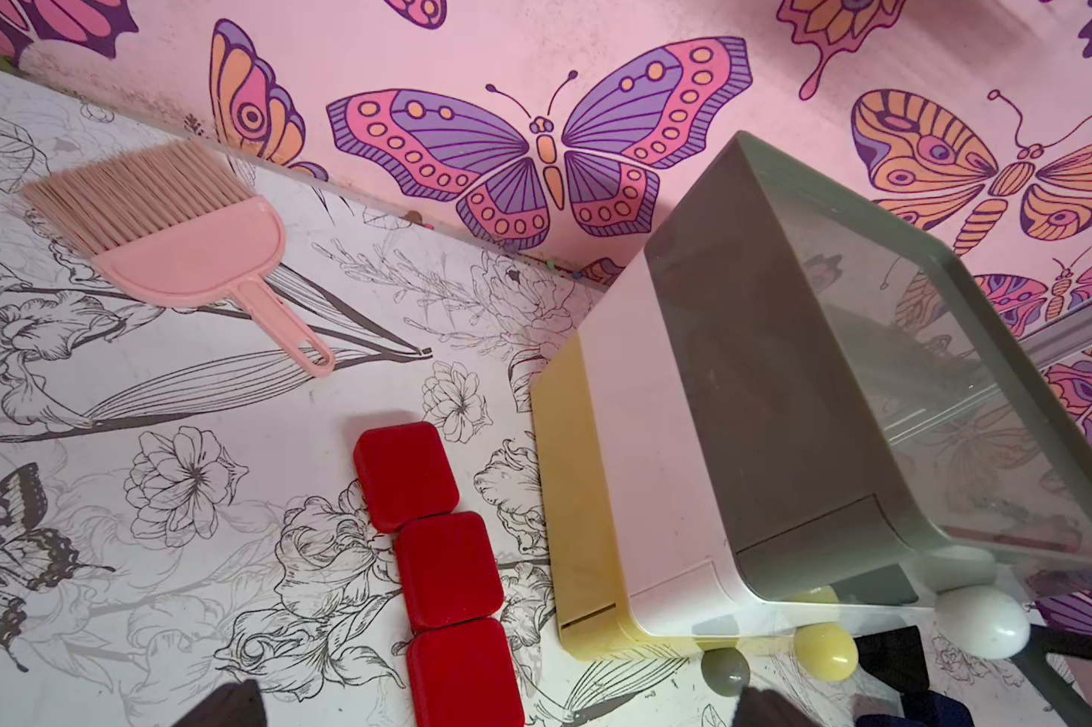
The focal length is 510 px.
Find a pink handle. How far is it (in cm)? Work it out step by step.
Pixel: (272, 314)
Endpoints: (239, 281), (331, 371)
Size in the image = √((331 - 239)² + (371 - 281)²) = 129 px
Actual size ≈ 8.3 cm
Depth = focal length × actual size / size in the image = 510 × 8.3 / 129 = 32.8 cm
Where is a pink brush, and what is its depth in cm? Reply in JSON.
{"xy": [177, 233], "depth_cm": 32.7}
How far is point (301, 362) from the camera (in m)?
0.328
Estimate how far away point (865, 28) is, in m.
0.377
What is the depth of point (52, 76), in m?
0.371
